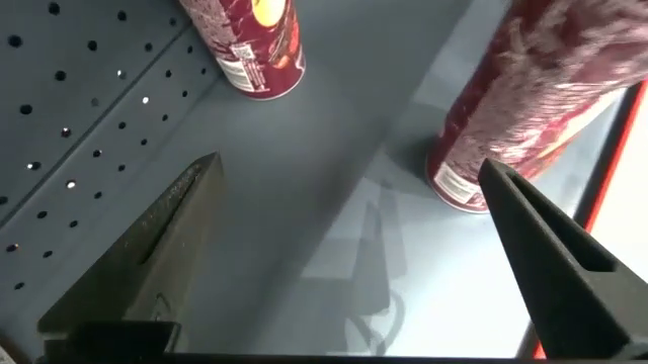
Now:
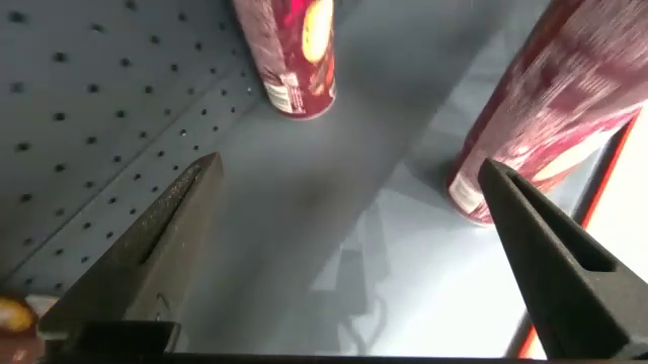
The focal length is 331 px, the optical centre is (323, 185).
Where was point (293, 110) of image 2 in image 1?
[254, 89]
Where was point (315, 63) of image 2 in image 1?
[272, 28]
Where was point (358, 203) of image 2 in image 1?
[335, 195]
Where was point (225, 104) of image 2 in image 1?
[172, 86]
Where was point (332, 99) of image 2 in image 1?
[301, 72]
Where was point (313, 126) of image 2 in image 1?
[280, 107]
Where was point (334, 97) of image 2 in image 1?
[303, 70]
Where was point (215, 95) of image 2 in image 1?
[157, 76]
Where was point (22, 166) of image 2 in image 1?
out of view
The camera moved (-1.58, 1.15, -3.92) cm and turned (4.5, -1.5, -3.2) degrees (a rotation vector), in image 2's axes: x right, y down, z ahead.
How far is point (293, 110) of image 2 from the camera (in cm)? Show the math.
Match in image 1: (254, 89)
Lens distortion: small
Corrected for the turn = (254, 89) rotated by (-4.5, 1.5, 3.2) degrees = (269, 114)
Disparity in x = 269 − 293 = -24 px
Pixels from centre = 269 − 323 = -54 px
Depth = (focal length × move right − pixels from centre × move ahead) / disparity = (331 × (-1.58) − (-54) × (-3.92)) / (-24) = (-522.98 − 211.68) / (-24) = -734.66 / (-24) = 30.6 cm
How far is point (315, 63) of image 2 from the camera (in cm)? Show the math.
Match in image 1: (272, 28)
Lens distortion: small
Corrected for the turn = (272, 28) rotated by (-4.5, 1.5, 3.2) degrees = (290, 57)
Disparity in x = 290 − 315 = -25 px
Pixels from centre = 290 − 323 = -33 px
Depth = (focal length × move right − pixels from centre × move ahead) / disparity = (331 × (-1.58) − (-33) × (-3.92)) / (-25) = (-522.98 − 129.36) / (-25) = -652.34 / (-25) = 26.1 cm
